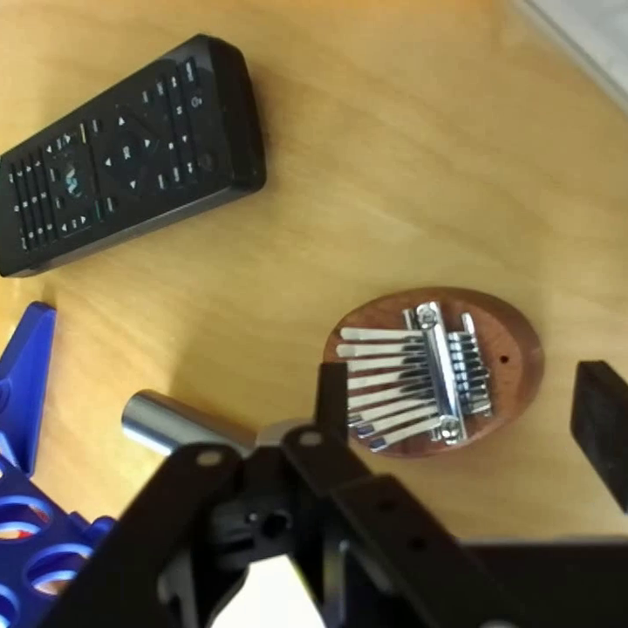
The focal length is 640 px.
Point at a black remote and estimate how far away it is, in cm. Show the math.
Position in the image: (152, 155)
Opposite edges: (95, 96), (146, 232)
Size in pixels = √((146 - 95)² + (232 - 96)²) = 145 px
Real size ≈ 5.8 cm
Depth = focal length · real size / size in pixels = 640 · 5.8 / 145 = 25.6 cm
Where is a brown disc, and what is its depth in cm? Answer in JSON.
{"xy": [512, 354], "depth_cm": 18.6}
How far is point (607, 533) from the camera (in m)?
0.19
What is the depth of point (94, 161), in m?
0.26
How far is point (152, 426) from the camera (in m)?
0.27
